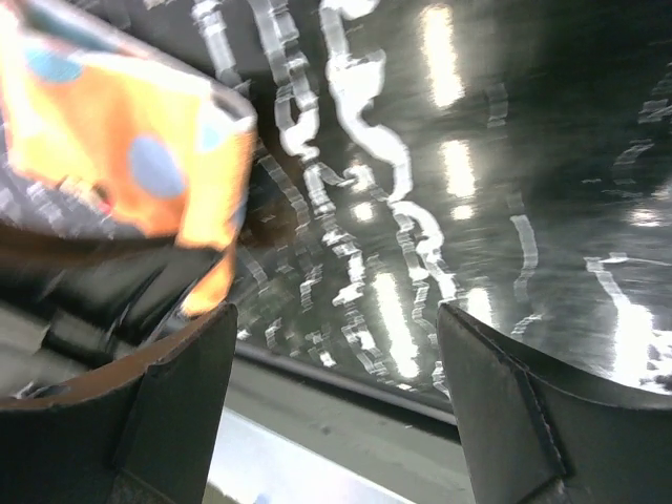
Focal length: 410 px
<question>Which is the closer of the two, the surface at column 147, row 123 or the surface at column 620, row 259?</question>
<answer>Weighing the surface at column 147, row 123 against the surface at column 620, row 259 for camera distance, the nearer is the surface at column 620, row 259.</answer>
<question>Which is the closer of the two, the surface at column 555, row 153 or the surface at column 496, row 470?</question>
<answer>Weighing the surface at column 555, row 153 against the surface at column 496, row 470 for camera distance, the nearer is the surface at column 496, row 470.</answer>
<question>Which is the closer of the two, the surface at column 441, row 319 or the surface at column 426, row 218?</question>
<answer>Weighing the surface at column 441, row 319 against the surface at column 426, row 218 for camera distance, the nearer is the surface at column 441, row 319.</answer>
